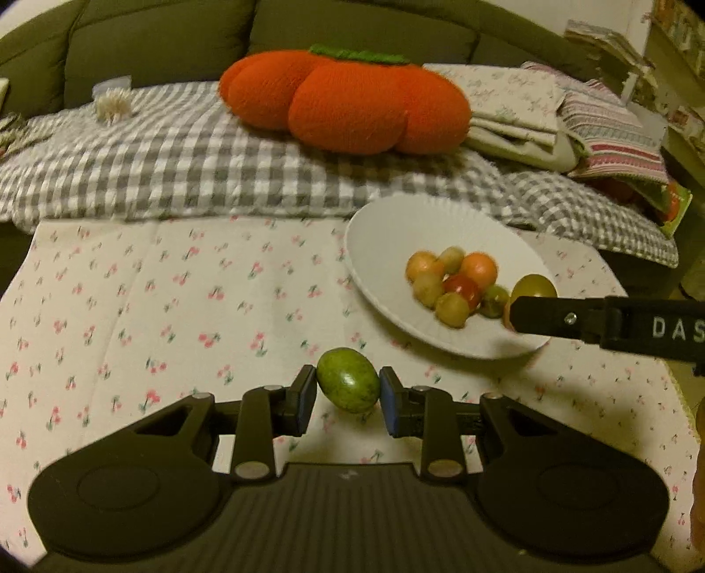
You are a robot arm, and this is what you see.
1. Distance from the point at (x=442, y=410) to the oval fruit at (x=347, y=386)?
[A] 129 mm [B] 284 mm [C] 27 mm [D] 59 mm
[D] 59 mm
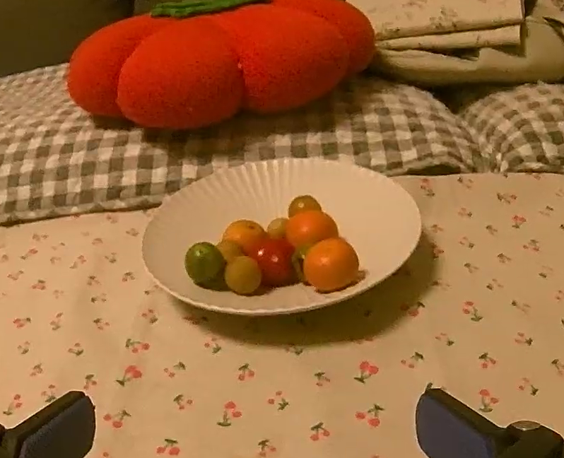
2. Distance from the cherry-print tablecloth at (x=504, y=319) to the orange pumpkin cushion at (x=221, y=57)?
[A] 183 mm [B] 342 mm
[B] 342 mm
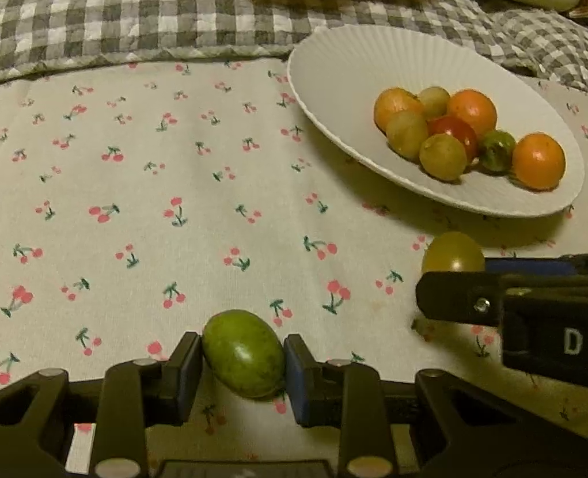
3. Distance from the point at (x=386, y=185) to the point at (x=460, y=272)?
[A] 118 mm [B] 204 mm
[A] 118 mm
